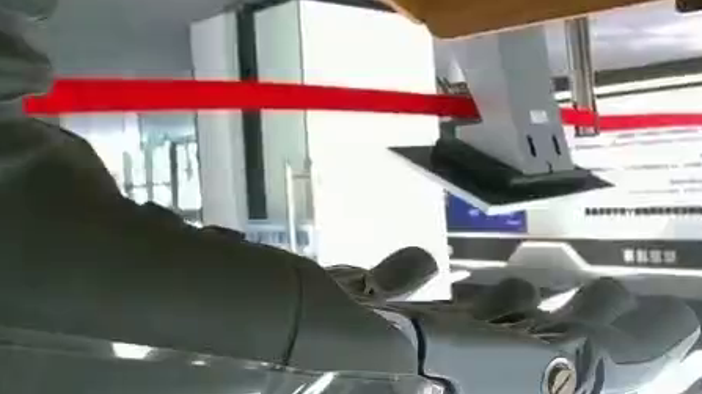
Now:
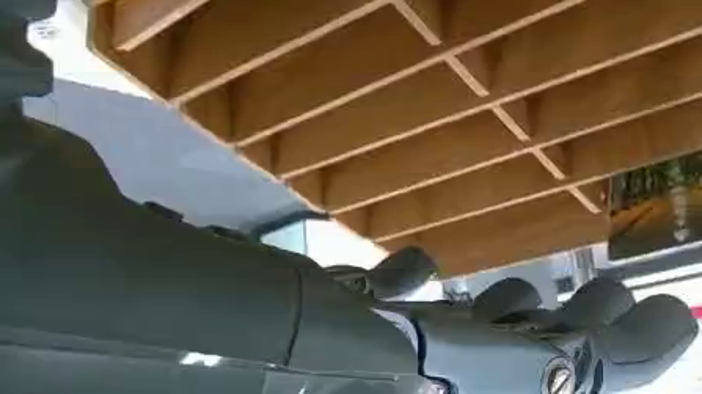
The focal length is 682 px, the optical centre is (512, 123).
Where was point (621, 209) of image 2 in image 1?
out of view
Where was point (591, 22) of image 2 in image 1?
out of view
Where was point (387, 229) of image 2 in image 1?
out of view
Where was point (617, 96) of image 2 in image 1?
out of view
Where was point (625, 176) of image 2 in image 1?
out of view
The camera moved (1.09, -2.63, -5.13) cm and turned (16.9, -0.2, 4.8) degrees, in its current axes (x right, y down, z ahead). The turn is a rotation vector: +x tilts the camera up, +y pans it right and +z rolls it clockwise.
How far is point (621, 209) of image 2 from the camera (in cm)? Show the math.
In image 1: out of view, so can't triangulate
Estimated depth ≈ 23.5 cm
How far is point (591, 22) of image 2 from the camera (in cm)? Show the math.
In image 1: out of view, so can't triangulate
Estimated depth ≈ 20.6 cm
